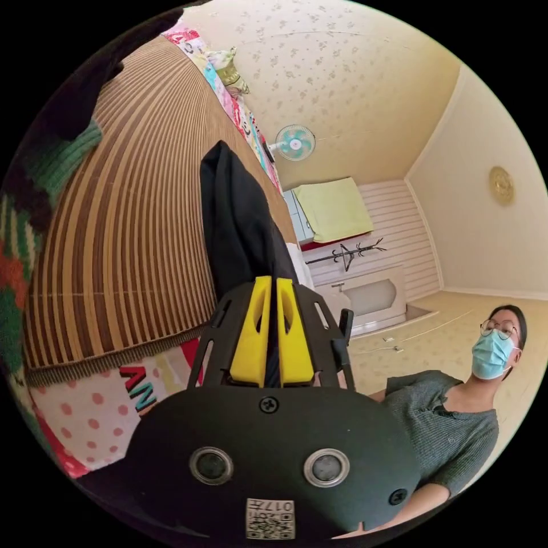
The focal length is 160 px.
Query: Given the spot at (282, 169) and the spot at (389, 315), return the one closer to the camera.
Result: Looks like the spot at (282, 169).
Query: Can you measure the spot at (282, 169) to the spot at (343, 167)?
Result: 1.10 m
Query: Need depth of the spot at (343, 167) from the camera.
Result: Roughly 2.23 m from the viewpoint.
Query: Could you tell me how far apart the spot at (347, 159) and the spot at (162, 288) really are?
Result: That's roughly 3.00 m.
